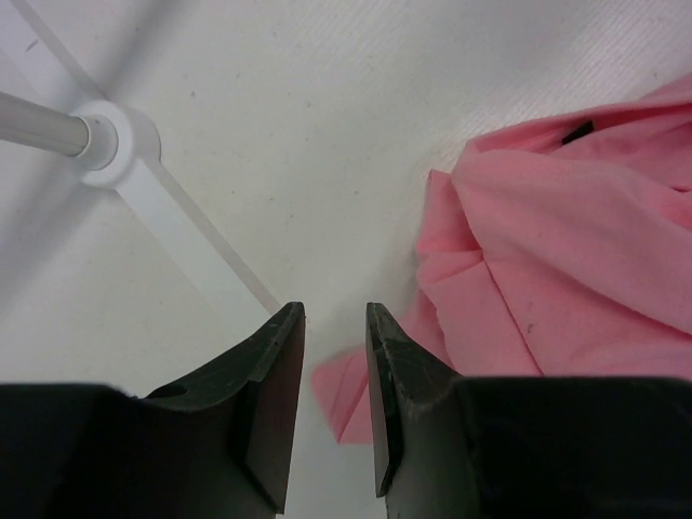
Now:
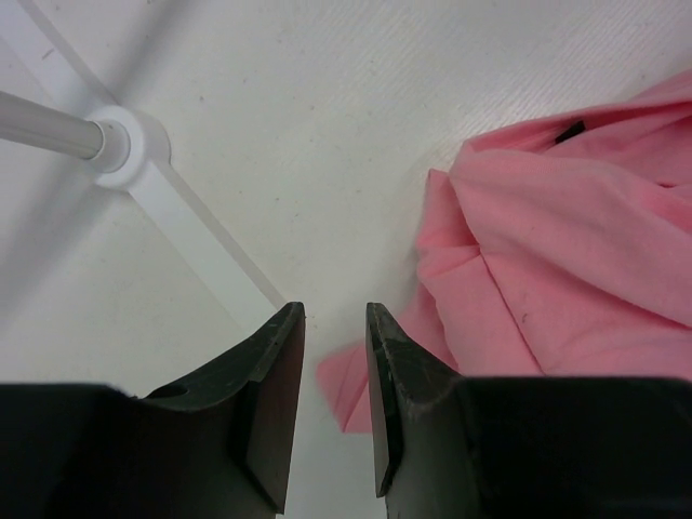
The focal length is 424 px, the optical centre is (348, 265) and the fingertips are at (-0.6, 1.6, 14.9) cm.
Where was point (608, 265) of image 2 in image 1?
[619, 274]
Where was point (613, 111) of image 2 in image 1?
[624, 111]
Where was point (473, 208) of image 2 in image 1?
[476, 211]
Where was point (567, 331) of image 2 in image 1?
[574, 343]
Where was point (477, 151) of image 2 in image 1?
[481, 152]
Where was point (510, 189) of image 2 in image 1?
[516, 192]
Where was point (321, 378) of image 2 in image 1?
[316, 386]
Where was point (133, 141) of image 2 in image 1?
[121, 137]
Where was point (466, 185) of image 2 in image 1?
[469, 187]
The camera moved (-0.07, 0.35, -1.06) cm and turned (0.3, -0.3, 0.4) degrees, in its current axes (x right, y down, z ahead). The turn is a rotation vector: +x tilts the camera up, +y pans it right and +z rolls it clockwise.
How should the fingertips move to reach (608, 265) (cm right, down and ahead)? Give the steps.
In image 1: (619, 274)
Lens distortion: small
With the camera's turn undone = (619, 274) rotated by (-0.3, 0.3, -0.4) degrees = (622, 274)
Shift in x = 622 - 608 = 14 px
Pixels from centre = 622 - 348 = 274 px
Depth = (focal length · move right - pixels from centre · move ahead) / shift = (424 · (-0.07) - 274 · (-1.06)) / 14 = (-29.68 - (-290.44)) / 14 = 260.76 / 14 = 18.6 cm
Right of the camera = (x - centre x) · depth / focal length = (608 - 348) · 18.6 / 424 = 11.4 cm
Down from the camera = (y - centre y) · depth / focal length = (265 - 265) · 18.6 / 424 = 0.0 cm
Offset = (right, down, depth) - fingertips = (11.4, 0.0, 18.6) - (-0.6, 1.6, 14.9) = (12.0, -1.6, 3.7) cm
Would closing now pinch that exact spot? no
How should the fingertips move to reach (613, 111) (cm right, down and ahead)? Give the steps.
In image 1: (624, 111)
Lens distortion: small
With the camera's turn undone = (624, 111) rotated by (-0.3, 0.3, -0.4) degrees = (626, 111)
Shift in x = 626 - 613 = 13 px
Pixels from centre = 626 - 348 = 278 px
Depth = (focal length · move right - pixels from centre · move ahead) / shift = (424 · (-0.07) - 278 · (-1.06)) / 13 = (-29.68 - (-294.68)) / 13 = 265 / 13 = 20.4 cm
Right of the camera ≈ 12.9 cm
Down from the camera ≈ -7.5 cm
Offset = (right, down, depth) - fingertips = (12.9, -7.5, 20.4) - (-0.6, 1.6, 14.9) = (13.5, -9.1, 5.5) cm
Would closing now pinch that exact spot? no
